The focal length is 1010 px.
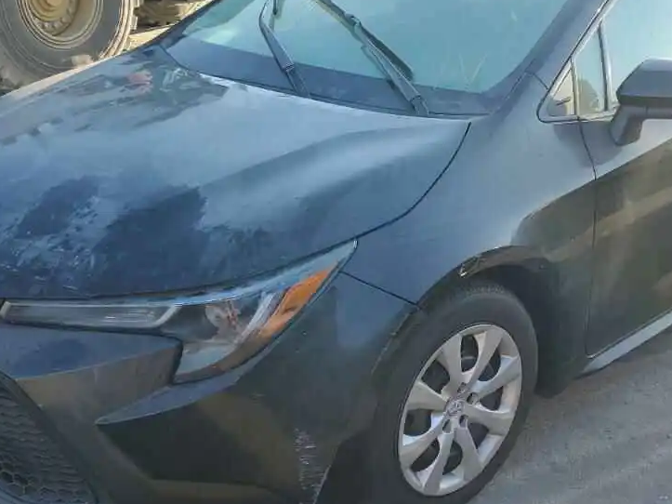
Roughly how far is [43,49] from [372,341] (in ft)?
18.0

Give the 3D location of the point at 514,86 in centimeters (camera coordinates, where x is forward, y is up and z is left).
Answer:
(289, 48, -52)

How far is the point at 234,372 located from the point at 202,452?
0.20 m

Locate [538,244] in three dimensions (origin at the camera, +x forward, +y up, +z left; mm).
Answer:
(2774, 22, -562)

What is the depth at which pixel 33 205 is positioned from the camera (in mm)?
2549

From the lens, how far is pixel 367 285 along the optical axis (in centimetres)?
240

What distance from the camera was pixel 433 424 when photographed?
2708mm

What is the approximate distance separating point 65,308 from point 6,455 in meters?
0.44

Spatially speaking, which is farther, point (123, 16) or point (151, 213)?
point (123, 16)

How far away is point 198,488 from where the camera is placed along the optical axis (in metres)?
2.35

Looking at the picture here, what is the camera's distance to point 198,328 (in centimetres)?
228

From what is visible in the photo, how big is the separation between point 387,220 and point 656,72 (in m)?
1.05

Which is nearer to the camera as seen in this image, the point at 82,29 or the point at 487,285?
the point at 487,285

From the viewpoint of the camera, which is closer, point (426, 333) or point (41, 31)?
point (426, 333)

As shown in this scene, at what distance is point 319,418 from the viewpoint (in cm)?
238

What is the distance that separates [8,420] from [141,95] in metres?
1.20

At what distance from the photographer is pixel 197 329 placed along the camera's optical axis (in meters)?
2.28

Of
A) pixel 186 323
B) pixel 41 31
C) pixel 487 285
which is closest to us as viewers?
pixel 186 323

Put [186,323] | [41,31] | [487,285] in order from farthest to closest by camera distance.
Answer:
1. [41,31]
2. [487,285]
3. [186,323]

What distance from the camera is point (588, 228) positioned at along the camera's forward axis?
9.64 ft

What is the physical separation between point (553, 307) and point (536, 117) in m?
0.55

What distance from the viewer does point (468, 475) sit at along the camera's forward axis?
288cm

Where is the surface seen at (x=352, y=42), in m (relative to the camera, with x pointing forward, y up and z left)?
(3.26, 0.68, -0.05)
